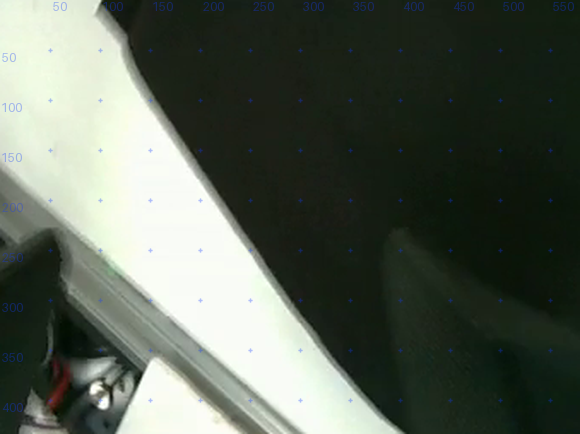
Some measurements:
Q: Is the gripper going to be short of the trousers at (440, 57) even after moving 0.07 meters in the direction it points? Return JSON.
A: {"answer": true}
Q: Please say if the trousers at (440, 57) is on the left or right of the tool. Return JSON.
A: {"answer": "right"}
